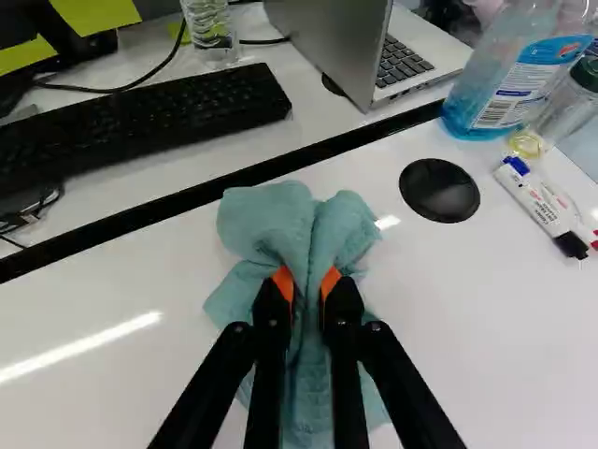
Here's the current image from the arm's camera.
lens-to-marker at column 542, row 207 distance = 23.0 cm.
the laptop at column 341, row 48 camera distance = 27.4 cm.
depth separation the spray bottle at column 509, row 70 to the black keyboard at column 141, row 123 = 5.2 cm.
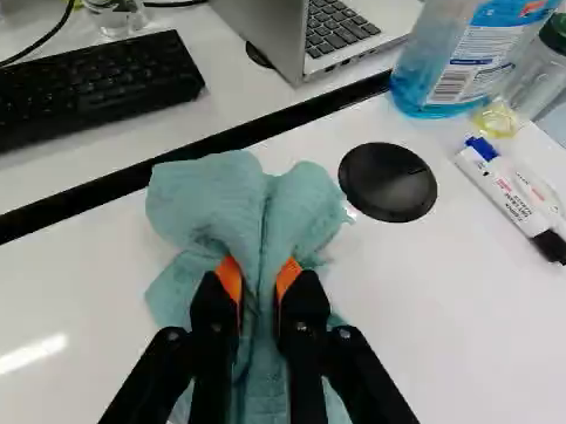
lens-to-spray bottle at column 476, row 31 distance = 22.9 cm.
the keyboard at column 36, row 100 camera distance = 25.0 cm.
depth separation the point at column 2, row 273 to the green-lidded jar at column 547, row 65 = 3.5 cm.
